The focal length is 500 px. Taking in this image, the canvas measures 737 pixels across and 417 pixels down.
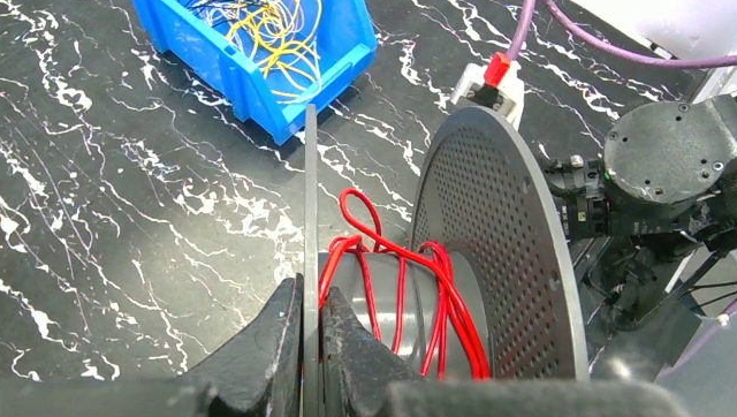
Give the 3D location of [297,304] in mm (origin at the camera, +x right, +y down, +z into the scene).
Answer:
(-17, 23, 117)

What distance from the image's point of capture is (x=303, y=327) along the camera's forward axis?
111mm

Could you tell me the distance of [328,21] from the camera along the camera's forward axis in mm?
553

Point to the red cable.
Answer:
(402, 294)

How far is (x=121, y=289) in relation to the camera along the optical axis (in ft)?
1.51

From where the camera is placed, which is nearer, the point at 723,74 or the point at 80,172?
the point at 80,172

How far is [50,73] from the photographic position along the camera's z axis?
54.2 centimetres

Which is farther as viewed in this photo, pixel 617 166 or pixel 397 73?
pixel 397 73

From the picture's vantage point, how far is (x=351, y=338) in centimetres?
9.6

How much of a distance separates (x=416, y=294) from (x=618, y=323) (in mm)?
422

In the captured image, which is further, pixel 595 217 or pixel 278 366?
pixel 595 217

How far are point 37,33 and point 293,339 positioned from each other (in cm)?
64.3

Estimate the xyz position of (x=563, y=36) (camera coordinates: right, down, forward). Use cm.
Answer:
(24.6, -21.8, 66.7)

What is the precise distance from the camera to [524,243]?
5.88 inches

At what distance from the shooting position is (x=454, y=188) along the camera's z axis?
214mm

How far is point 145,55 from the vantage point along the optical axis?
56.9 cm

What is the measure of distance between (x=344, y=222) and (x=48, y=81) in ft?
1.24

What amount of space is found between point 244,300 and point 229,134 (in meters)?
0.19
